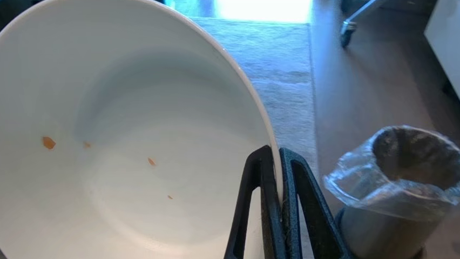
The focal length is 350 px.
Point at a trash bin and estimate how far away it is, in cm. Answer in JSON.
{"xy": [404, 201], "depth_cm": 64.1}
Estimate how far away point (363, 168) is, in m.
0.684
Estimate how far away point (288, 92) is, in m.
1.327
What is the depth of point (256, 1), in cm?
182.2
